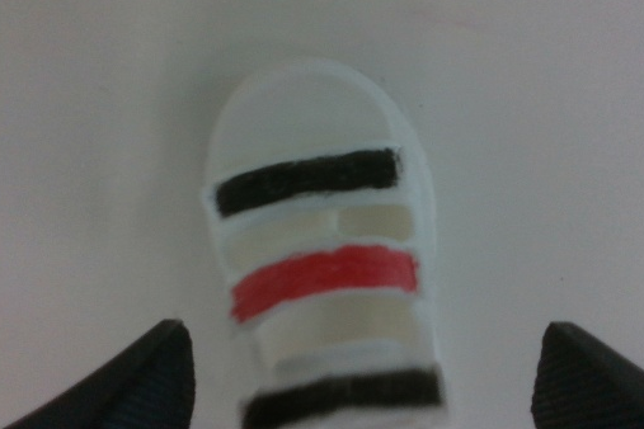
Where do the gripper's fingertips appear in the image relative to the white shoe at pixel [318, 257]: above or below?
below
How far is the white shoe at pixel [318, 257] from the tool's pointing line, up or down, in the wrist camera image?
0.024 meters up
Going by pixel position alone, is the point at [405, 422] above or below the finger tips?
below
